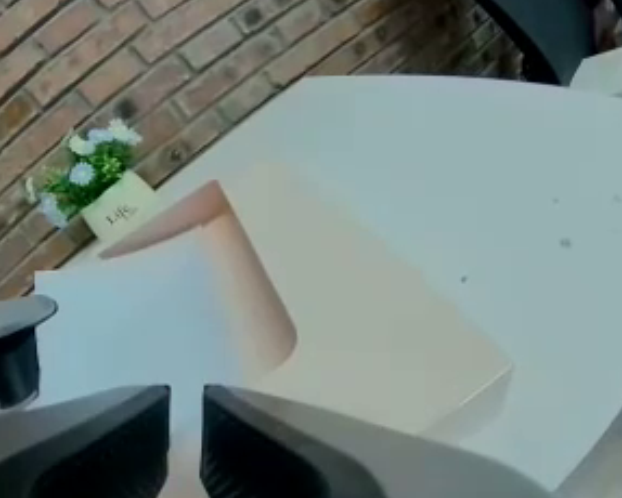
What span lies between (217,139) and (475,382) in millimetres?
562

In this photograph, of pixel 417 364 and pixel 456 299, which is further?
pixel 456 299

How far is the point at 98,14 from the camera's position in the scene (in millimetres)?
369

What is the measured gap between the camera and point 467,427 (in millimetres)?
120

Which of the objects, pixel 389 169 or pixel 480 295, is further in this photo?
pixel 389 169

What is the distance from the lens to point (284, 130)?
1.494 ft

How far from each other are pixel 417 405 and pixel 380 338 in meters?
0.029

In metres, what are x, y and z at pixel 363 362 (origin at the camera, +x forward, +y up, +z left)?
(0.124, -0.042, -0.020)

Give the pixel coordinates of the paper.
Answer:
[137,308]

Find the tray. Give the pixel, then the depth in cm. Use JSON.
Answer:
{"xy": [378, 308], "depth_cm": 13.9}

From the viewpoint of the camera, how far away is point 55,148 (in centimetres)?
41.3

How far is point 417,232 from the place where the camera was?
235 millimetres

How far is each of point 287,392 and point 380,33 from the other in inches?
29.70

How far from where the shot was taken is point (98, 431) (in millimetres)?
62

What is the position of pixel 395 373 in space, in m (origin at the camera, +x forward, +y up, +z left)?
(0.117, -0.043, -0.031)

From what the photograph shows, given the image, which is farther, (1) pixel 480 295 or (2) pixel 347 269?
(1) pixel 480 295

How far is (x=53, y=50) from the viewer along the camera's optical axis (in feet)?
1.150

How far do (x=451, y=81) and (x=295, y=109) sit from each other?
0.234m

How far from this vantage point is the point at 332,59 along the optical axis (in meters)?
0.620
